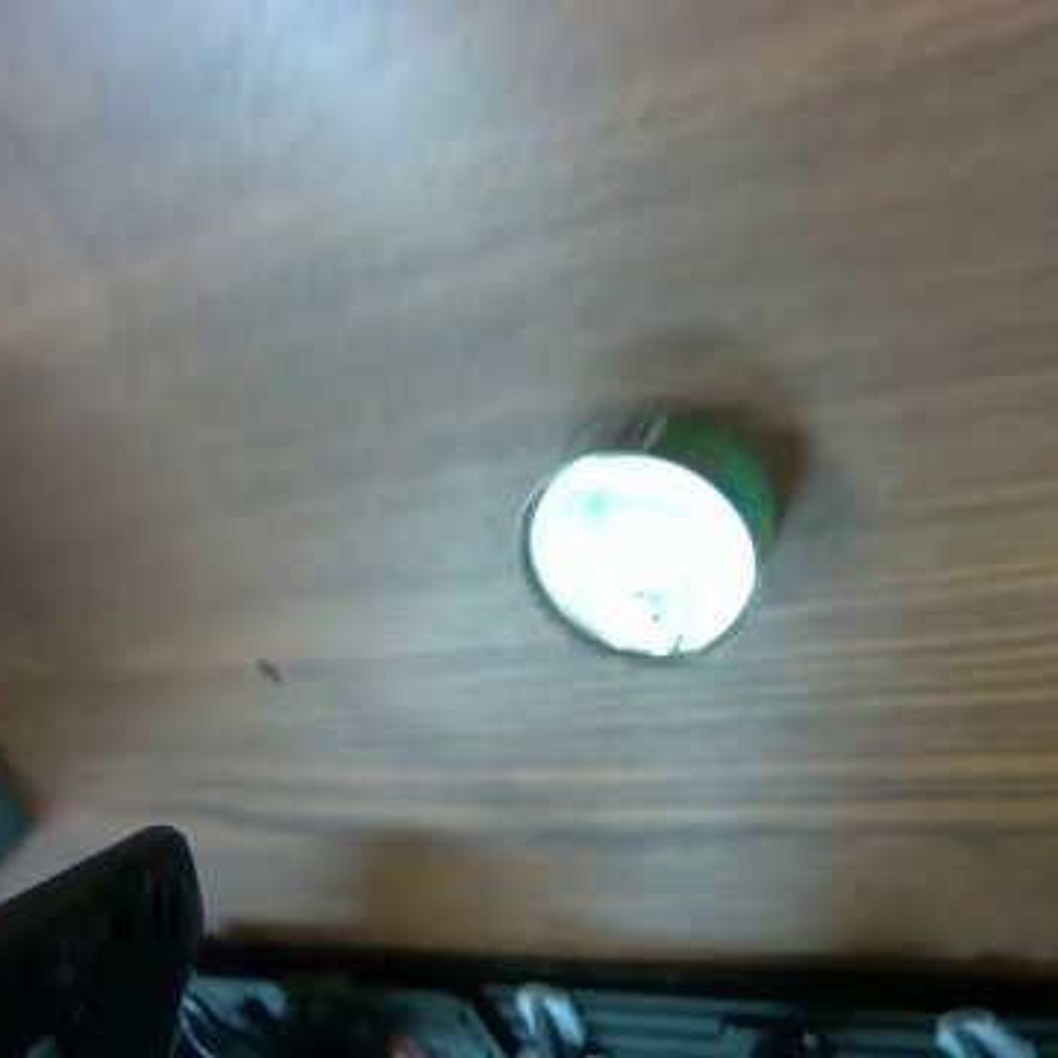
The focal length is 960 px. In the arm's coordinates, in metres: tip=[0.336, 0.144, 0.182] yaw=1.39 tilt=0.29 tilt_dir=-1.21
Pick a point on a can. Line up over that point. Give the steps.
Can: at (650, 515)
Where the gripper would land: (842, 273)
Offset right in the image ≈ -0.044 m
Offset up in the image ≈ -0.063 m
Image right, in the arm's axes = (cos(yaw), sin(yaw)) = (cos(1.39), sin(1.39)) = (0.180, 0.984)
Image up, in the arm's axes = (-sin(yaw), cos(yaw)) = (-0.984, 0.180)
Move = offset right * image right + offset up * image up = -0.044 * (0.180, 0.984) + (-0.063) * (-0.984, 0.180) = (0.054, -0.055) m
Target = tip + move = (0.336, 0.144) + (0.054, -0.055) = (0.390, 0.089) m
Distance to move = sqrt(0.054^2 + (-0.055)^2) = 0.077 m
Lined up to begin with (within 0.02 m)? 0.077 >= 0.02, so no
